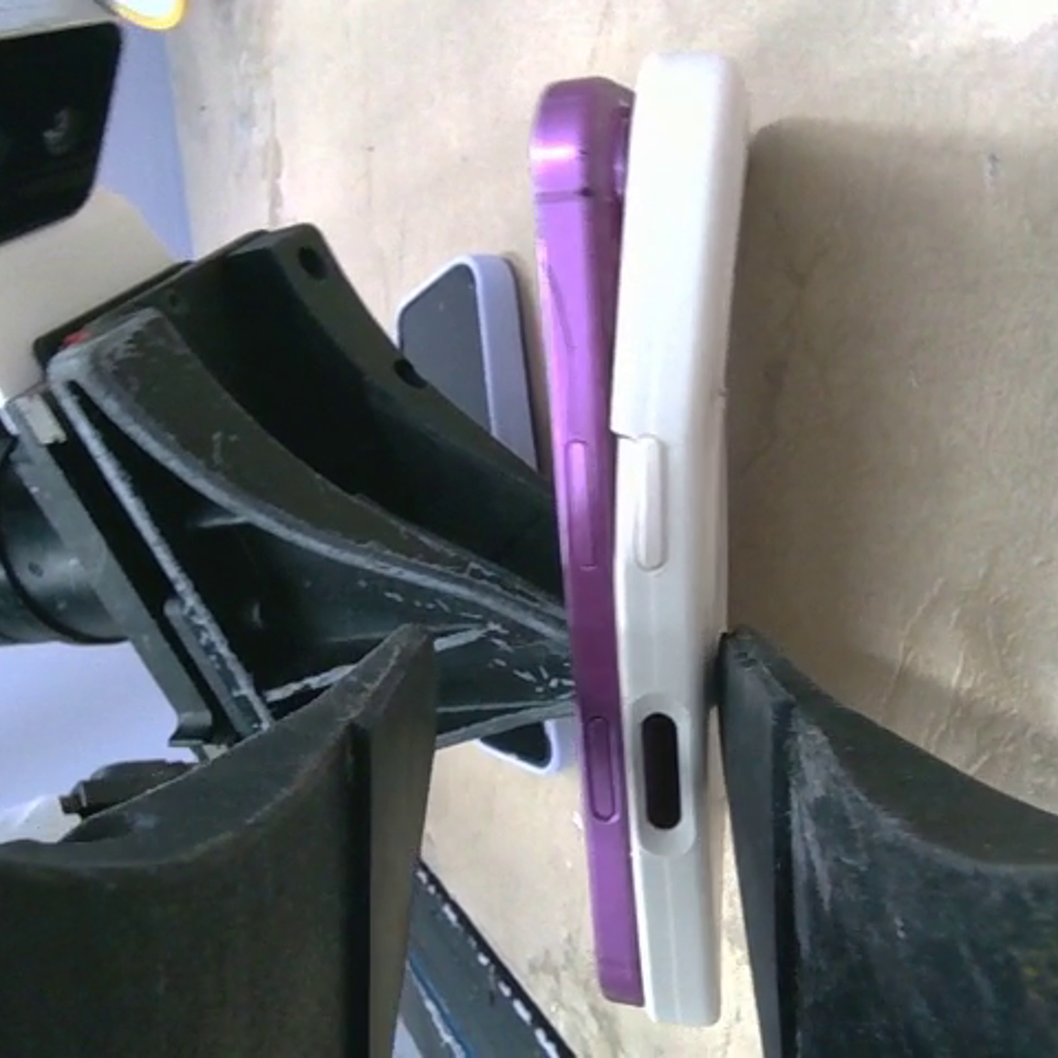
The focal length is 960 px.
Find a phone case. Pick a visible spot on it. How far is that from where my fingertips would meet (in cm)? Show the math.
Where the fingertips would meet: pixel (576, 642), depth: about 15.0 cm
Phone case: pixel (688, 144), depth: about 12.0 cm
Ahead = object depth - fingertip depth = 12.0 - 15.0 = -3.0 cm
Right of the fingertips: about 1.5 cm
Down from the fingertips: about -6.6 cm
Straight-line distance = sqrt(ahead^2 + right^2 + down^2) = sqrt((-3.0)^2 + 1.5^2 + (-6.6)^2) = 7.4 cm
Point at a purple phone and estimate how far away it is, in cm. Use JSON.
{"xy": [578, 137], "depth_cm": 12.5}
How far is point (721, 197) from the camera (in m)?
0.122
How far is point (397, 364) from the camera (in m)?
0.221
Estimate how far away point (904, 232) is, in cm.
15.1
